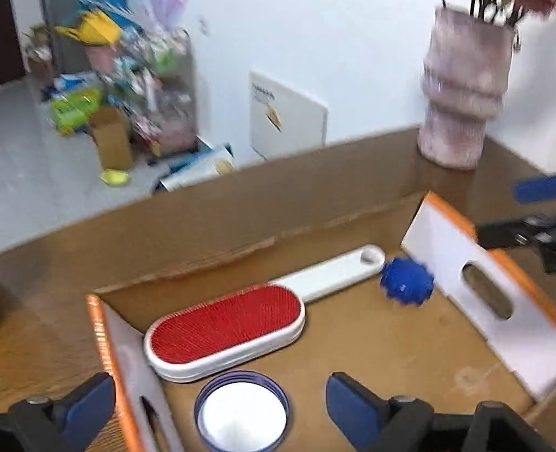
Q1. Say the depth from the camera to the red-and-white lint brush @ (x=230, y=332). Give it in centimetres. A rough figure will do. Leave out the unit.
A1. 29

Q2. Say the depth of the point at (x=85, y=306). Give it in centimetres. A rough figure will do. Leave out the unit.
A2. 34

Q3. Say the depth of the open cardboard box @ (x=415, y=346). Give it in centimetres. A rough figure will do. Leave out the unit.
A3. 33

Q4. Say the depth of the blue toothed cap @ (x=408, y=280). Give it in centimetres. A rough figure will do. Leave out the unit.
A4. 36

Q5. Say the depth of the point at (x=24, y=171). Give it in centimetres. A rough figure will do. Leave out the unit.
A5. 198

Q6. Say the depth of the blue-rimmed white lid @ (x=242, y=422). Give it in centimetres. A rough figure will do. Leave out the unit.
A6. 26

